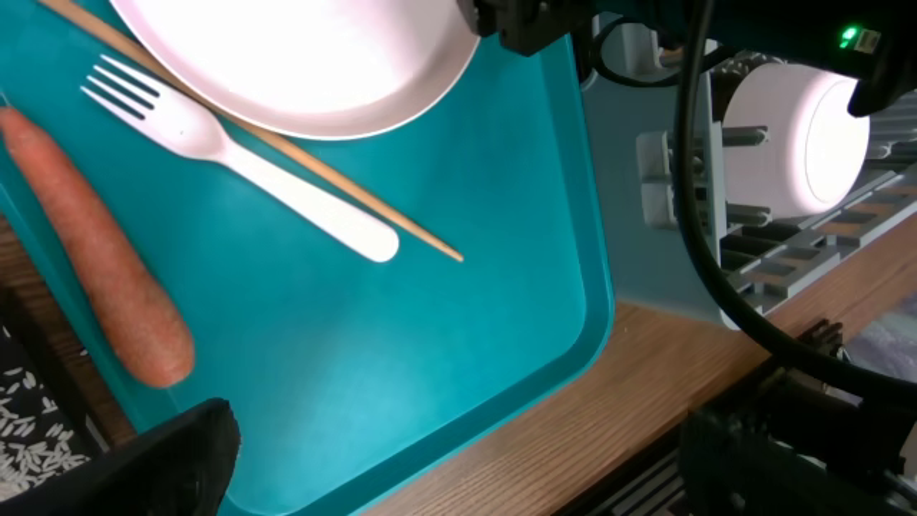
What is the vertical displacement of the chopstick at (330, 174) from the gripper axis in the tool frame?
up 4 mm
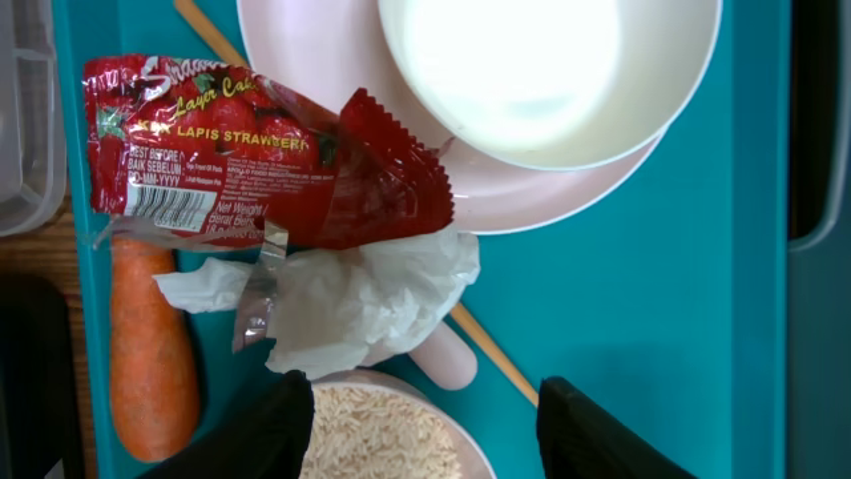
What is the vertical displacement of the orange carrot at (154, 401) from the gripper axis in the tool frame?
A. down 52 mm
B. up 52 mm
A
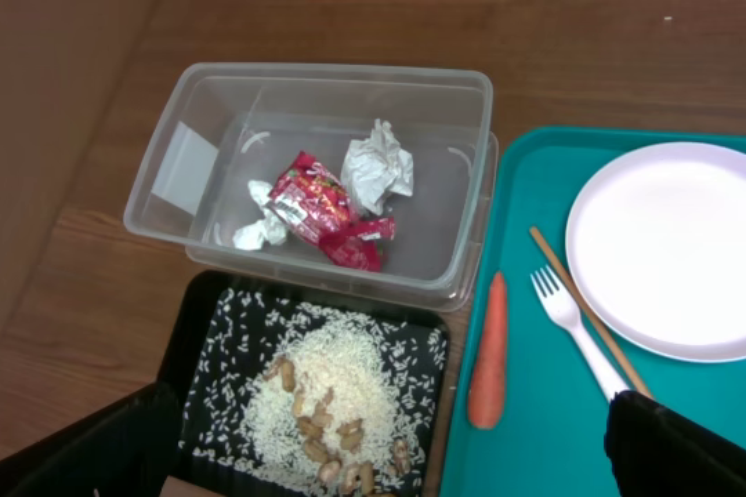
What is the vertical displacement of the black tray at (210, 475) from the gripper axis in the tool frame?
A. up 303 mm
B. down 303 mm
B
